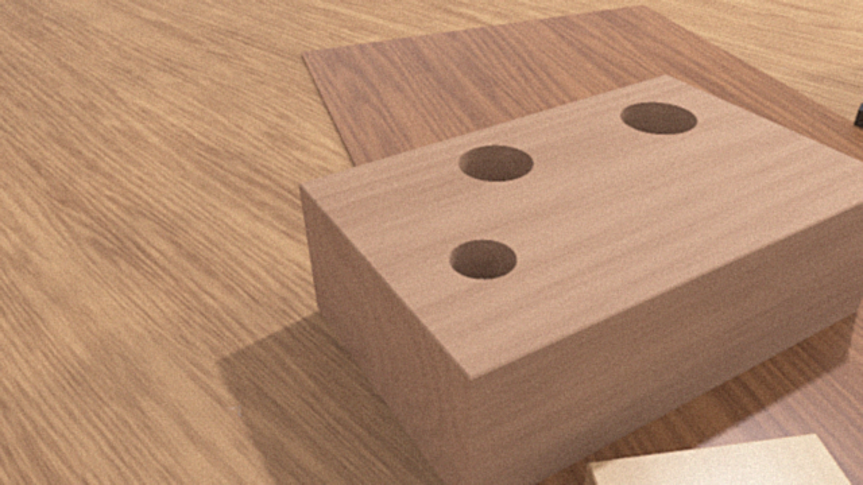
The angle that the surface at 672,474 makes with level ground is 0°.
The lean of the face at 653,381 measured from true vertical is 0°.
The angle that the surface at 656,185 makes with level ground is 0°.
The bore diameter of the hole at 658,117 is 3 centimetres.
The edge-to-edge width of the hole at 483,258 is 2 centimetres.
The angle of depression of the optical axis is 35°.
